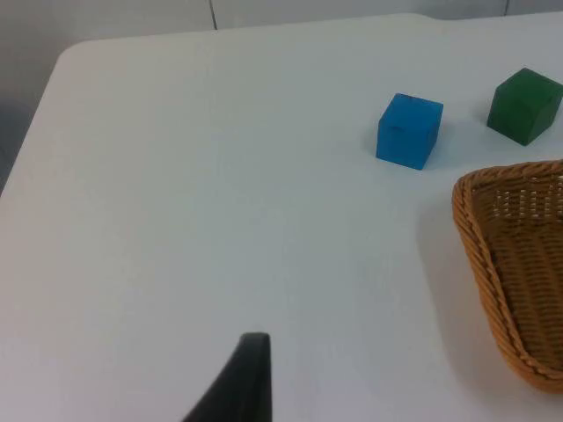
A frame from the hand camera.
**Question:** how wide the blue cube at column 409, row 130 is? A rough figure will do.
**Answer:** 62mm, roughly.

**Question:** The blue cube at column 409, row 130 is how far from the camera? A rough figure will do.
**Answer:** The blue cube at column 409, row 130 sits about 517mm away.

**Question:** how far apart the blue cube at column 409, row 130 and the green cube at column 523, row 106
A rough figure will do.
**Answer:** Roughly 117mm in a straight line.

